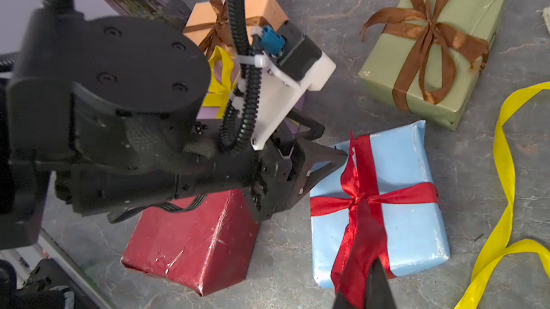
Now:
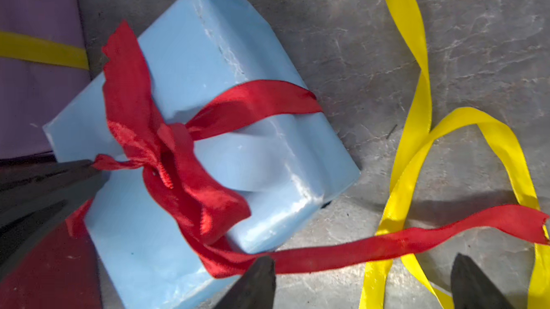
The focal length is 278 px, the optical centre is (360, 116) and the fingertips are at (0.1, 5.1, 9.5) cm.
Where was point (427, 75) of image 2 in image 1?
[511, 210]
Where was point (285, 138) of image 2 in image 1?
[437, 217]
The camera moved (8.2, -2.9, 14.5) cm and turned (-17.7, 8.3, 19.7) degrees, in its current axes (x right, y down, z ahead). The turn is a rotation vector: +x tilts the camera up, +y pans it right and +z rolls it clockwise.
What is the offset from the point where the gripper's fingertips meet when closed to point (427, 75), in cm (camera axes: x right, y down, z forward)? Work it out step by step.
Same point in image 1: (511, 210)
Lens distortion: small
Corrected for the turn = (511, 210) rotated by (17.7, -8.3, -19.7) degrees = (466, 75)
Shift in x = 466 - 427 = 39 px
Pixels from centre = 466 - 360 = 106 px
Depth = (focal length × move right - pixels from centre × move ahead) / shift = (278 × 8.2 - 106 × 14.5) / 39 = (2279.6 - 1537) / 39 = 742.6 / 39 = 19.0 cm
Right of the camera ≈ 4.6 cm
Down from the camera ≈ -2.6 cm
From the fingertips = (right, down, depth) - fingertips = (4.6, -2.6, 19.0) - (0.1, 5.1, 9.5) = (4.5, -7.7, 9.5) cm
Would the fingertips close on that exact spot? no
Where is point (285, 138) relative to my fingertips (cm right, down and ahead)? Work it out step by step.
Same point in image 1: (437, 217)
Lens distortion: small
Corrected for the turn = (437, 217) rotated by (17.7, -8.3, -19.7) degrees = (406, 104)
Shift in x = 406 - 285 = 121 px
Pixels from centre = 406 - 360 = 46 px
Depth = (focal length × move right - pixels from centre × move ahead) / shift = (278 × 8.2 - 46 × 14.5) / 121 = (2279.6 - 667) / 121 = 1612.6 / 121 = 13.3 cm
Right of the camera = (x - centre x) × depth / focal length = (285 - 360) × 13.3 / 278 = -3.6 cm
Down from the camera = (y - centre y) × depth / focal length = (138 - 116) × 13.3 / 278 = 1.1 cm
From the fingertips = (right, down, depth) - fingertips = (-3.6, 1.1, 13.3) - (0.1, 5.1, 9.5) = (-3.7, -4.0, 3.8) cm
Would the fingertips close on that exact spot? no
